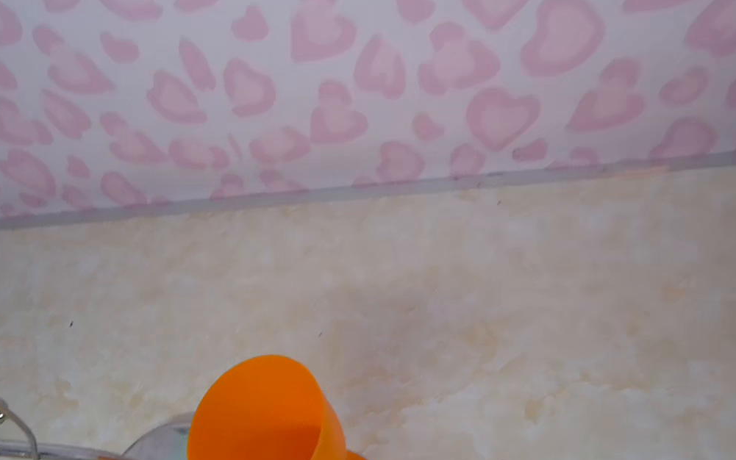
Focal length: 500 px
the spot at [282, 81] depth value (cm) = 54.1
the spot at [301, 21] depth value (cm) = 49.4
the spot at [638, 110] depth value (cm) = 51.8
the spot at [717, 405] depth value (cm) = 37.3
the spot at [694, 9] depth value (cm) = 44.8
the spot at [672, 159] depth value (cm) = 54.9
